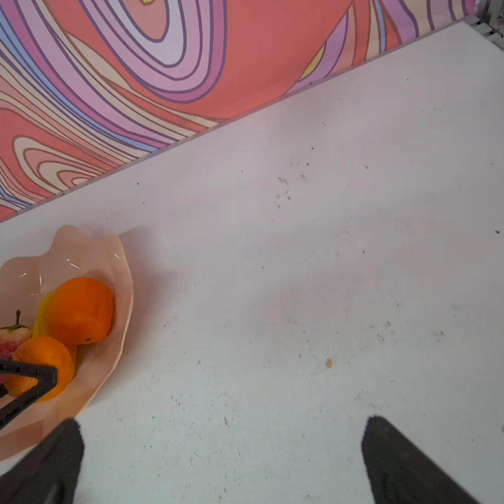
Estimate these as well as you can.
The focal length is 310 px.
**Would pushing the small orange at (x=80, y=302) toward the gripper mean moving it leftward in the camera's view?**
no

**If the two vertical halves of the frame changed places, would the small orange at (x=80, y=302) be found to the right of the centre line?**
yes

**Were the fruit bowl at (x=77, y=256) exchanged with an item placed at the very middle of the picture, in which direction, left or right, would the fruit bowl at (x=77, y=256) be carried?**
right

